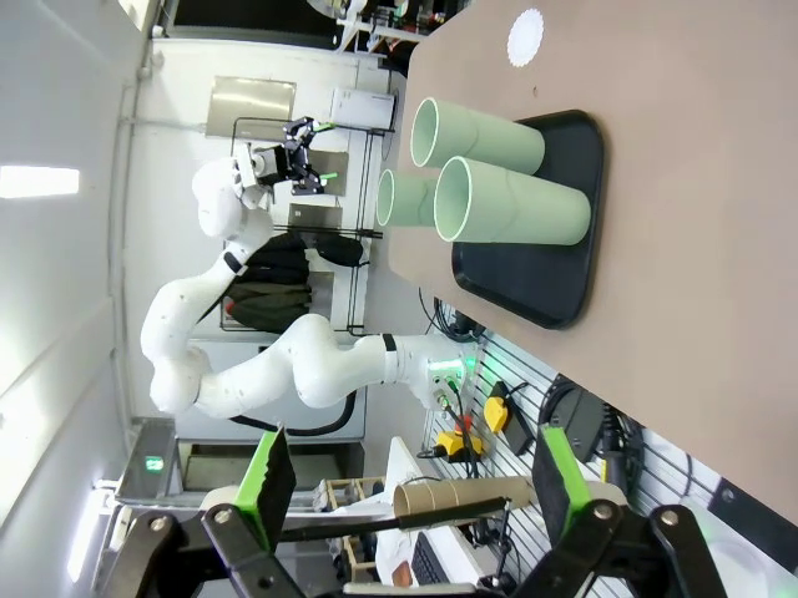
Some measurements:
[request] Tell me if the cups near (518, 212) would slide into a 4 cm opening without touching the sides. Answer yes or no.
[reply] no
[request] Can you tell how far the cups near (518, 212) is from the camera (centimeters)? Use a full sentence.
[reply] The camera sees the cups near (518, 212) at a depth of 43 cm.
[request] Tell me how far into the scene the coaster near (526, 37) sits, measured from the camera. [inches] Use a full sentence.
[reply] From the lens, the coaster near (526, 37) is about 22 in away.
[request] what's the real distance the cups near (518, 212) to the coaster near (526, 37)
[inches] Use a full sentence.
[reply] Measured in 3D, the distance from the cups near (518, 212) to the coaster near (526, 37) is 13 in.
